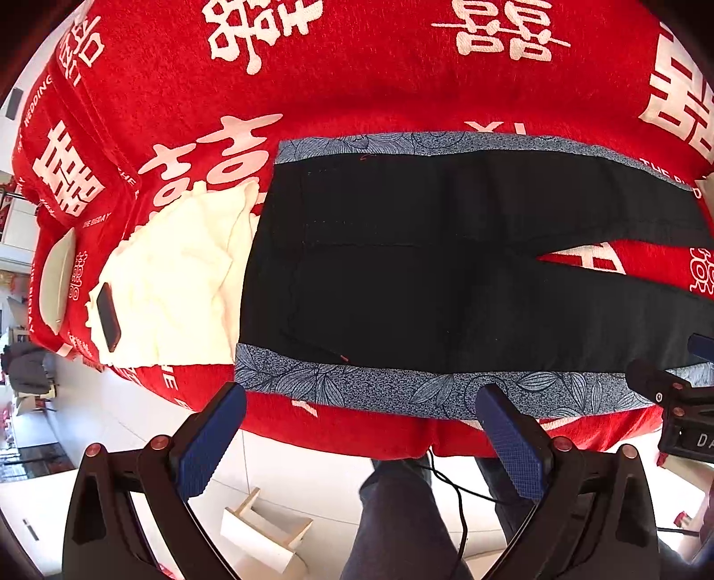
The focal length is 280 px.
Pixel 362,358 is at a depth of 28 centimetres.
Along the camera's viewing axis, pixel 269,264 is 31 centimetres out.
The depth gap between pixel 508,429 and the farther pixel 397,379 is 19 centimetres.
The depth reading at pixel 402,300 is 28 centimetres.
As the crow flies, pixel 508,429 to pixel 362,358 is 21 centimetres.
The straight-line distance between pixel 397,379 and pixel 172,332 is 34 centimetres.
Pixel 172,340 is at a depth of 35 centimetres.
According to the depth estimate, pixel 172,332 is 35 centimetres from the camera.
